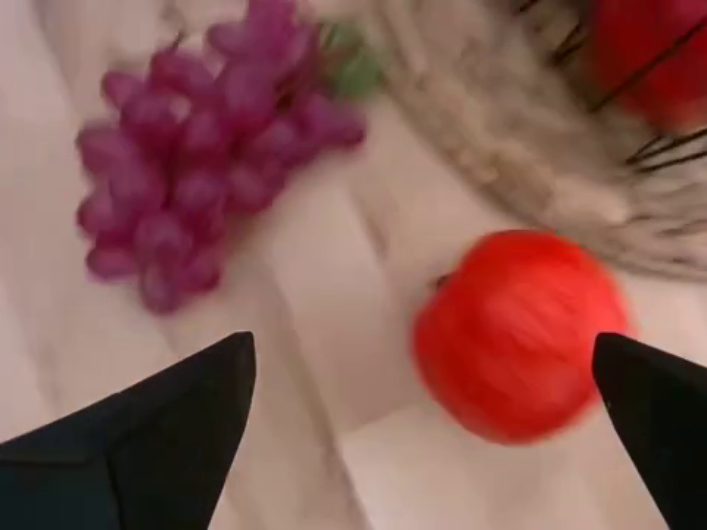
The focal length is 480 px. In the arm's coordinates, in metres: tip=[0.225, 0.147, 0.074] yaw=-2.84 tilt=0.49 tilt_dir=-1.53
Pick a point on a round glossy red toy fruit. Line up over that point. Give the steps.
Round glossy red toy fruit: at (513, 318)
Spot straight below the gripper: (382, 337)
Gap right in the image: about 0.030 m
Gap up in the image: about 0.008 m
Image right, in the arm's axes = (cos(yaw), sin(yaw)) = (cos(-2.84), sin(-2.84)) = (-0.955, -0.297)
Image up, in the arm's axes = (-sin(yaw), cos(yaw)) = (0.297, -0.955)
Move = gap right * image right + gap up * image up = 0.030 * (-0.955, -0.297) + 0.008 * (0.297, -0.955) = (-0.026, -0.017) m
Goal = tip + move = (0.225, 0.147) + (-0.026, -0.017) = (0.199, 0.130) m
Distance to move = sqrt((-0.026)^2 + (-0.017)^2) = 0.031 m
Lined up to begin with (within 0.02 m)? 0.031 >= 0.02, so no
